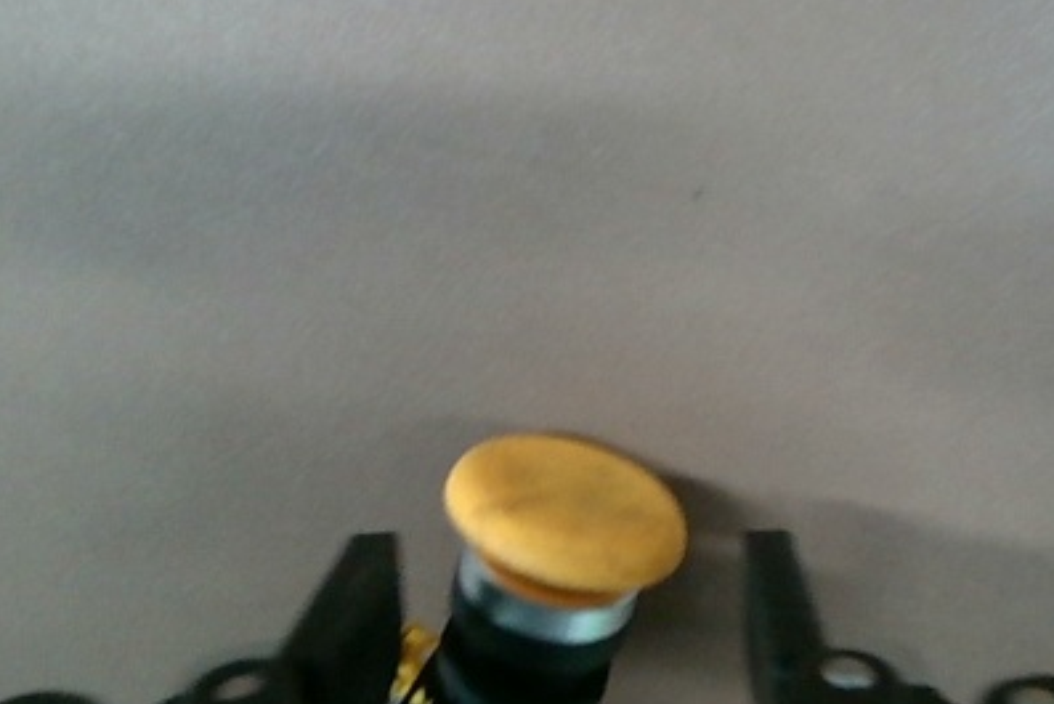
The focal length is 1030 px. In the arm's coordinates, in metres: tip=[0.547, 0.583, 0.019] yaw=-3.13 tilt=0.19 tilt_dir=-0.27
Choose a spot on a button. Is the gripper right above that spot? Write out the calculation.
Button: at (558, 516)
Going straight down, the gripper lands at: (570, 580)
Error right in the image ≈ 0.000 m
Error up in the image ≈ 0.013 m
Image right, in the arm's axes = (cos(yaw), sin(yaw)) = (cos(-3.13), sin(-3.13)) = (-1.000, -0.012)
Image up, in the arm's axes = (-sin(yaw), cos(yaw)) = (0.012, -1.000)
Move = error right * image right + error up * image up = 0.000 * (-1.000, -0.012) + 0.013 * (0.012, -1.000) = (0.000, -0.013) m
Target = tip + move = (0.547, 0.583) + (0.000, -0.013) = (0.547, 0.570) m
Length of the move = sqrt(0.000^2 + (-0.013)^2) = 0.013 m
Lined up (within 0.02 m)? 0.013 < 0.02, so yes
